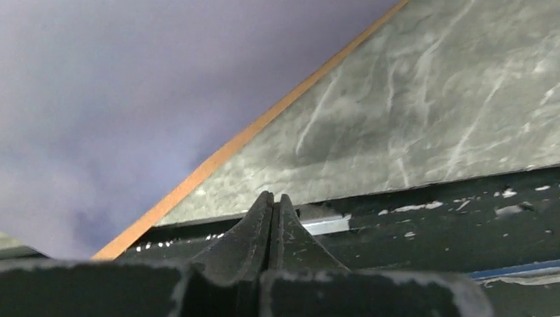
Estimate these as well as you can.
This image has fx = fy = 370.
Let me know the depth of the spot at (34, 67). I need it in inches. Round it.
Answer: 5
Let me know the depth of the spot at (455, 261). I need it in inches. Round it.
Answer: 8
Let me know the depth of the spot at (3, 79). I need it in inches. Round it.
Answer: 5
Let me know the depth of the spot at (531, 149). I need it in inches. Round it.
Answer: 6
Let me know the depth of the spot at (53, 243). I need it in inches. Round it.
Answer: 7
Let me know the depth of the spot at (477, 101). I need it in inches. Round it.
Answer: 6
